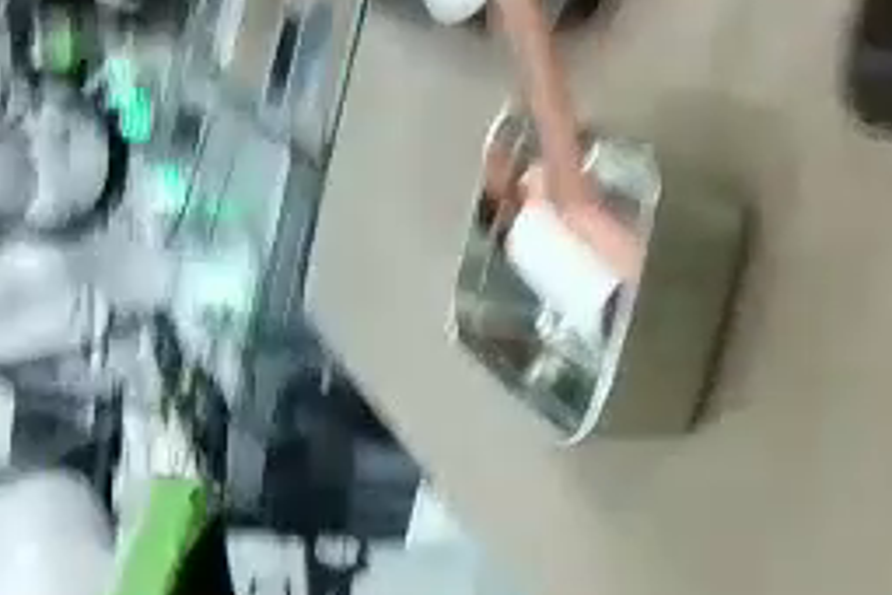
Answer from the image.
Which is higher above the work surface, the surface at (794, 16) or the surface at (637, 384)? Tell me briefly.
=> The surface at (637, 384) is higher.
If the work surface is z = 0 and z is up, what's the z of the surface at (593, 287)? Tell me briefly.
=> Its height is 4.5 cm.
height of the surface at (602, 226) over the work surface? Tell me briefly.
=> Its height is 4.9 cm.
